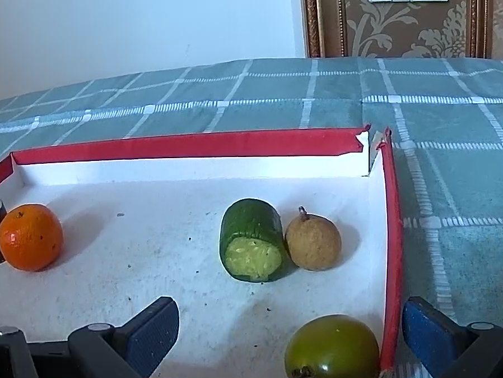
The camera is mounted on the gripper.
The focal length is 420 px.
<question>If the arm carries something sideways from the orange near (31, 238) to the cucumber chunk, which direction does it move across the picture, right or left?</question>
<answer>right</answer>
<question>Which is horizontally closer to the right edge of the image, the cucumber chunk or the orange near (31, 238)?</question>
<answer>the cucumber chunk</answer>
